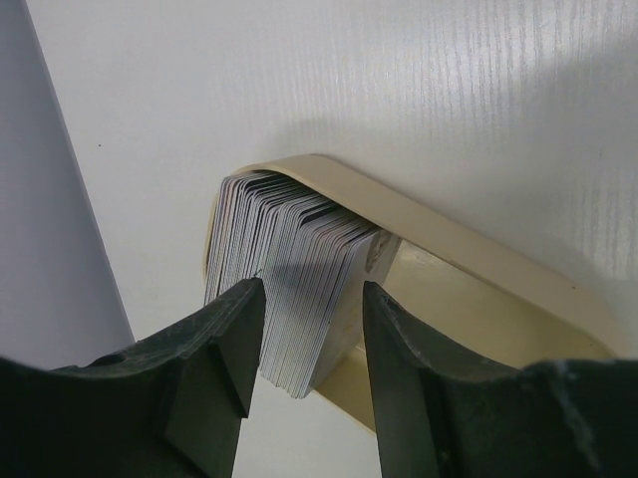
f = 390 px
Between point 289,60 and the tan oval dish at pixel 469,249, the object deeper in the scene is point 289,60.
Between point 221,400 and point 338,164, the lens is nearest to point 221,400.
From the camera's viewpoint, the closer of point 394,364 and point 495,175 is point 394,364.
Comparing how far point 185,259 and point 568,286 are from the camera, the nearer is point 568,286.
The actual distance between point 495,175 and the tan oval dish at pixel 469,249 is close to 0.036 m.
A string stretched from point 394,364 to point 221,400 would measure 0.045 m.
